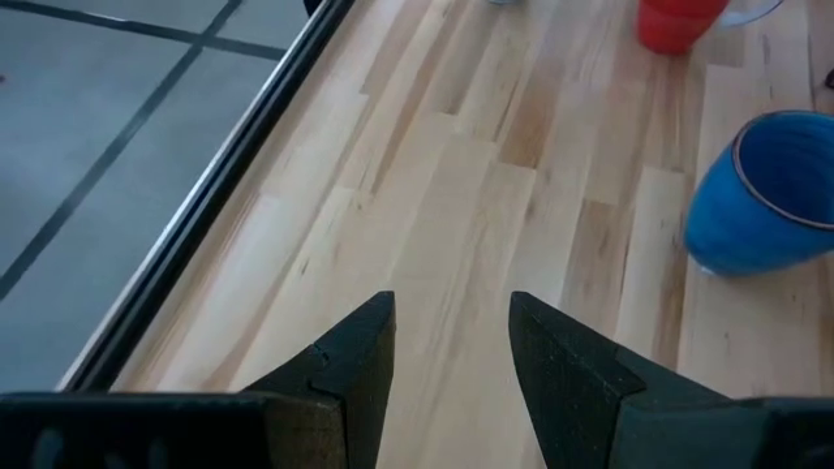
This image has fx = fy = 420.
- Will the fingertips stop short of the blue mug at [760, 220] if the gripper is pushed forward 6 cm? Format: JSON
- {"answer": true}
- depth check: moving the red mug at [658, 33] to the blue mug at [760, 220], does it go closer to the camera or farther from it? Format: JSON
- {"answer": "closer"}
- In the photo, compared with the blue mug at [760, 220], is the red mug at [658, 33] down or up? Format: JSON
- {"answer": "up"}
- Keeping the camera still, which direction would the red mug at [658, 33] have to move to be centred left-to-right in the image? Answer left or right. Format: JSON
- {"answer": "left"}
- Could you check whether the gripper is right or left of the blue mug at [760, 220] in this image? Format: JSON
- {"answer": "left"}
